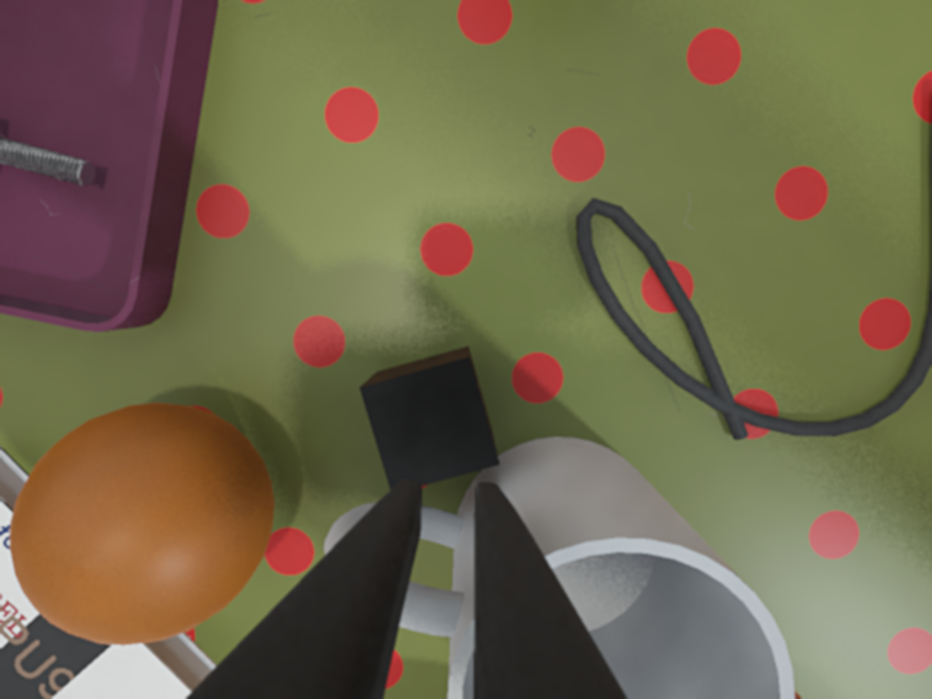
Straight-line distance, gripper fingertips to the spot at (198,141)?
14.6 cm.
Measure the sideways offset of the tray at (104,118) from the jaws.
Left: 11.4 cm.
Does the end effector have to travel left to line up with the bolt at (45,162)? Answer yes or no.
Yes.
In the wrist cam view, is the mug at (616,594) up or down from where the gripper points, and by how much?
Down: 5.2 cm.
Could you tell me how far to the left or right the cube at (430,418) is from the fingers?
Left: 0.6 cm.
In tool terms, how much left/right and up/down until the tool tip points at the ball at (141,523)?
Left: 7.4 cm and down: 0.4 cm.
